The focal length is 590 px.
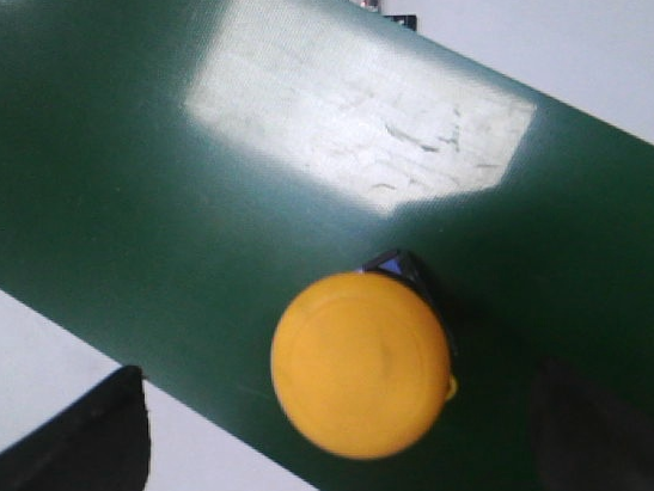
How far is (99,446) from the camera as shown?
9.4cm

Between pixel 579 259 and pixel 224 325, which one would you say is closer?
pixel 579 259

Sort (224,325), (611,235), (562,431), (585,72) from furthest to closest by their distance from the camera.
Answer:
(585,72)
(224,325)
(611,235)
(562,431)

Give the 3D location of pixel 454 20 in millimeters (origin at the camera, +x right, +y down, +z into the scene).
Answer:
(55, -97, 255)

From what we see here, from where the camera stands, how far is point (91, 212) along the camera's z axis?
216 millimetres

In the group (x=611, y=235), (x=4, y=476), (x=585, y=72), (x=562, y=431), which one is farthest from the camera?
(x=585, y=72)

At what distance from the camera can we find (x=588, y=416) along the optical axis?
0.09 m

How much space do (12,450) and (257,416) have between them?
0.13 meters

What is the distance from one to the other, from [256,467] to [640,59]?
0.808ft

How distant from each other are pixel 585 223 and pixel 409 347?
98mm

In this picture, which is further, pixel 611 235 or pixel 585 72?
pixel 585 72

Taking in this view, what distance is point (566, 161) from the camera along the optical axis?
18.5cm

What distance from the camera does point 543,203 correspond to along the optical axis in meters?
0.19

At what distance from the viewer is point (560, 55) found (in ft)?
0.81

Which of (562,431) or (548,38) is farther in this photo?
(548,38)

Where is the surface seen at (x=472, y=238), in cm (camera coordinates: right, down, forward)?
(4.7, -0.2, 19.1)

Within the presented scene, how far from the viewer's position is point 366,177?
0.647ft

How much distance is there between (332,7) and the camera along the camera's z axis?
0.647 feet

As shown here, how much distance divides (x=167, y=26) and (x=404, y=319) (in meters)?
0.15

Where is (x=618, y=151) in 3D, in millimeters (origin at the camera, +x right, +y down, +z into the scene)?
(90, -29, 182)

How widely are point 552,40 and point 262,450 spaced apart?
7.93 inches

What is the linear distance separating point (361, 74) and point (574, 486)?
14.1 cm

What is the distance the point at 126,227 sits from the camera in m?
0.21
